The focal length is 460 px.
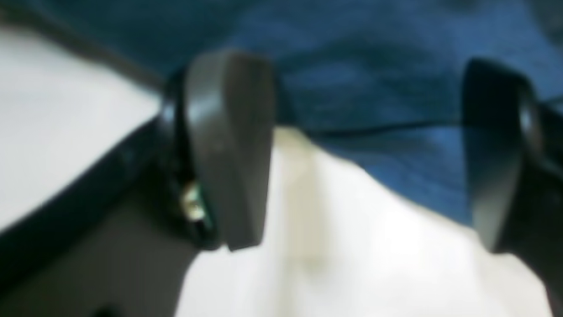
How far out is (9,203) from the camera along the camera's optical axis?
0.552 feet

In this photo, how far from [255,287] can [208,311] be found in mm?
19

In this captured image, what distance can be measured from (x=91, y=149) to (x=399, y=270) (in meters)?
0.106

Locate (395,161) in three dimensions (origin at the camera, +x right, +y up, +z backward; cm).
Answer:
(3.5, -0.1, -13.7)

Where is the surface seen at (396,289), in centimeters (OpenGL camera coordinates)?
(3.9, -4.4, -15.4)

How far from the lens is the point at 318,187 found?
0.483 feet

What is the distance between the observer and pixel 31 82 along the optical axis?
6.07 inches

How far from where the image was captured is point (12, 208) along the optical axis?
169 millimetres

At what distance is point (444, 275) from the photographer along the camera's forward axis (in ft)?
0.491

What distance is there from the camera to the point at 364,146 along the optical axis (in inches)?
5.43

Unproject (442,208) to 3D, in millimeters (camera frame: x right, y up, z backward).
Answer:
(50, -16, -139)

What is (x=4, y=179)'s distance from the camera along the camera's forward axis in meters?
0.166

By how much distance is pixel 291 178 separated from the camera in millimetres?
148

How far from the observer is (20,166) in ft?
0.535

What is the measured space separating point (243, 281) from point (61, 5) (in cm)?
10.0
